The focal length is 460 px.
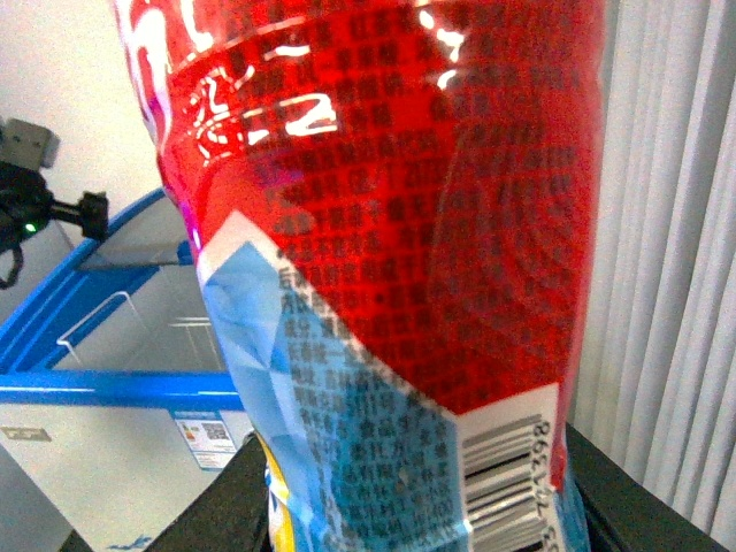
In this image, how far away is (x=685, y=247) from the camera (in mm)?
492

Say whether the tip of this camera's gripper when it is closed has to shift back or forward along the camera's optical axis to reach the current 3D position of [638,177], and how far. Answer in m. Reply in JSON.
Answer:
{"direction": "forward", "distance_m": 0.428}

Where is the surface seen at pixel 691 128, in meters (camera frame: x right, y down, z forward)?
(0.318, -0.151, 0.446)

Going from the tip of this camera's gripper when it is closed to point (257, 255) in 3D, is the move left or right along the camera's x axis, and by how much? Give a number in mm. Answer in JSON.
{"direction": "left", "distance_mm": 23}

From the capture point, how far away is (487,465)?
63 mm

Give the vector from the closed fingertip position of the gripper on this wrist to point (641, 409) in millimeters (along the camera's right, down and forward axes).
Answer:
(370, 156, 529)

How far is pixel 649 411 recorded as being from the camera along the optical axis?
612 mm

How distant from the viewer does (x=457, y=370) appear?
0.06 m

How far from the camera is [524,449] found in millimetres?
65

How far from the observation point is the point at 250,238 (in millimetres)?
61

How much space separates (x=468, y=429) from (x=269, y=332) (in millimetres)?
30

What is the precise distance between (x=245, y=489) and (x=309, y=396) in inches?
0.75

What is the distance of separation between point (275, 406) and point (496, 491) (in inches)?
1.30

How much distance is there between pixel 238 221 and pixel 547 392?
50mm

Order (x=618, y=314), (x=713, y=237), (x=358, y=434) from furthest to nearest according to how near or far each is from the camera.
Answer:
(x=618, y=314) → (x=713, y=237) → (x=358, y=434)

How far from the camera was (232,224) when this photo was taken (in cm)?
6.1

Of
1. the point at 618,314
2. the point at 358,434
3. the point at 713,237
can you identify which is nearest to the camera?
the point at 358,434

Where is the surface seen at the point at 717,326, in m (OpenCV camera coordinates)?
(0.359, 0.046, 0.467)

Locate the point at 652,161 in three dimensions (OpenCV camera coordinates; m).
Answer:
(0.315, -0.133, 0.502)

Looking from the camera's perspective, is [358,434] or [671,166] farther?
[671,166]

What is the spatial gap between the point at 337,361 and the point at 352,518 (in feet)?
0.07

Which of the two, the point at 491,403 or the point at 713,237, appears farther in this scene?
the point at 713,237

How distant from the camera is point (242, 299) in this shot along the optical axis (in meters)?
0.06

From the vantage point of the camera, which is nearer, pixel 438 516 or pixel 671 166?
pixel 438 516

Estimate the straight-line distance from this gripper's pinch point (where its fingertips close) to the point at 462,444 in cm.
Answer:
3.8

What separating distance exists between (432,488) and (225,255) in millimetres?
42

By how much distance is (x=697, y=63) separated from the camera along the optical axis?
0.42 meters
